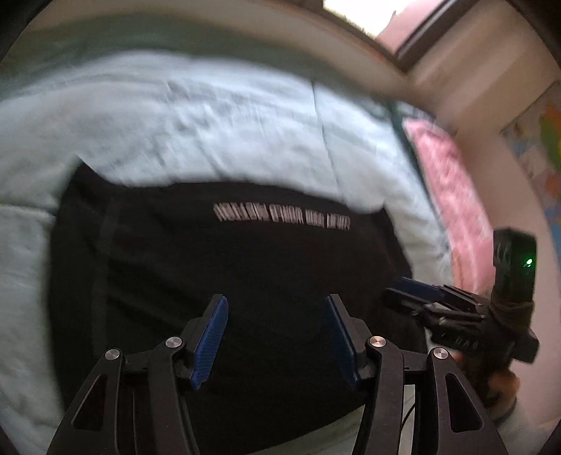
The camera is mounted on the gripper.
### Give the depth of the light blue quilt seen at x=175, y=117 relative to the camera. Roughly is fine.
13 in

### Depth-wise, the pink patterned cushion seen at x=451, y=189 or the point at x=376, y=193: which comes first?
the point at x=376, y=193

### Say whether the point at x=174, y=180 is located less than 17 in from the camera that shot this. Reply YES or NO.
YES

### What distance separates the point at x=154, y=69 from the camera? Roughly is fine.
14 in

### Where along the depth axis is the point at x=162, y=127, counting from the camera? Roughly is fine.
12 in

